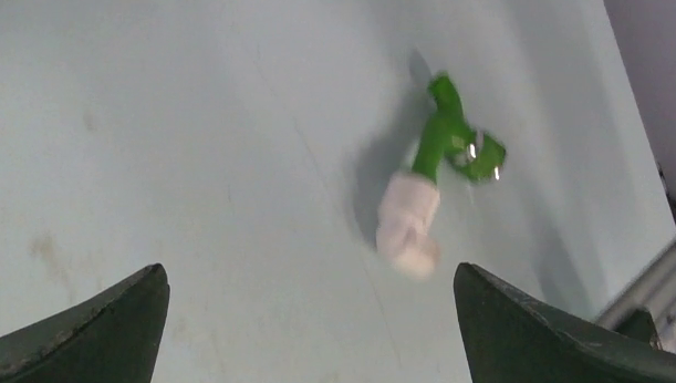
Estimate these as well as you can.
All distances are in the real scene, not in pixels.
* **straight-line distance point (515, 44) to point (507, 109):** 2.7 in
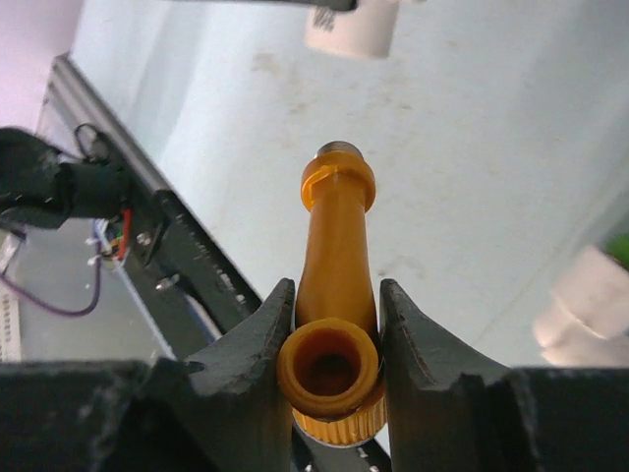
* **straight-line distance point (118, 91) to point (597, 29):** 20.5 in
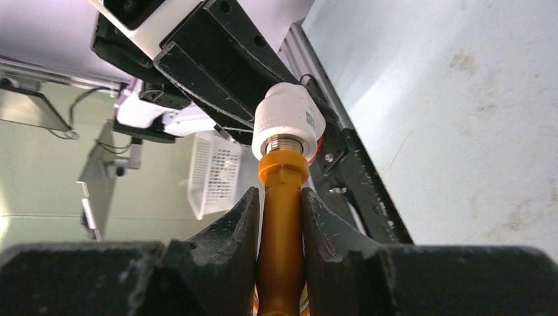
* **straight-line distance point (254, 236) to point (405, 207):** 11.6 in
